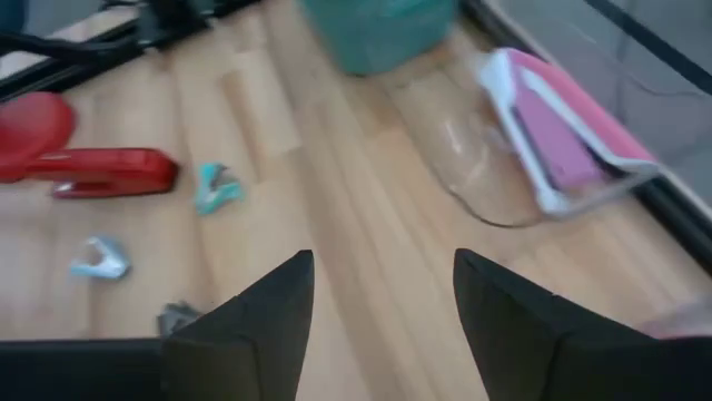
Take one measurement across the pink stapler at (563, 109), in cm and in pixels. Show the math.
Actual size ≈ 13.6 cm
Opposite edges: (539, 59), (606, 199)
Size in pixels = √((606 - 539)² + (199 - 59)²) = 155 px
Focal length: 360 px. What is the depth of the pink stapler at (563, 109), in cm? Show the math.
Distance = focal length · actual size / size in pixels = 360 · 13.6 / 155 = 31.6 cm
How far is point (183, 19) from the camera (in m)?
0.554
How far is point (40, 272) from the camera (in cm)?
41.4
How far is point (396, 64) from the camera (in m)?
0.428
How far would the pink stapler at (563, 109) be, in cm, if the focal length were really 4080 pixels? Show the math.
Distance = focal length · actual size / size in pixels = 4080 · 13.6 / 155 = 358.0 cm
